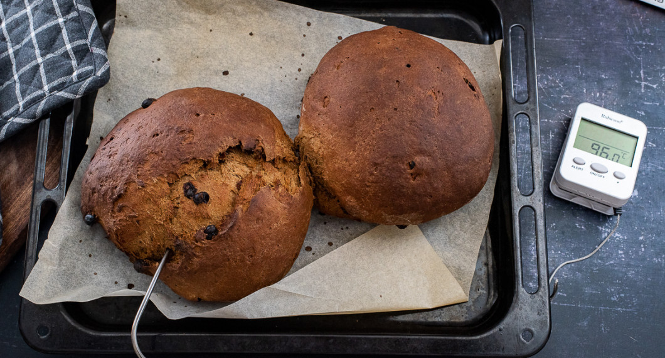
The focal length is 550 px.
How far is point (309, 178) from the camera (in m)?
0.426
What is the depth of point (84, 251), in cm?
43.2
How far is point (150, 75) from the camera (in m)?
0.471
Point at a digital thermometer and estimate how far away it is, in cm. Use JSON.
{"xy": [598, 158], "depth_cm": 48.3}
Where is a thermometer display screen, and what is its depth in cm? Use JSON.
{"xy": [605, 142], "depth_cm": 48.9}
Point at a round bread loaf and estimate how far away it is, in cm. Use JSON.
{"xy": [201, 193], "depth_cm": 38.3}
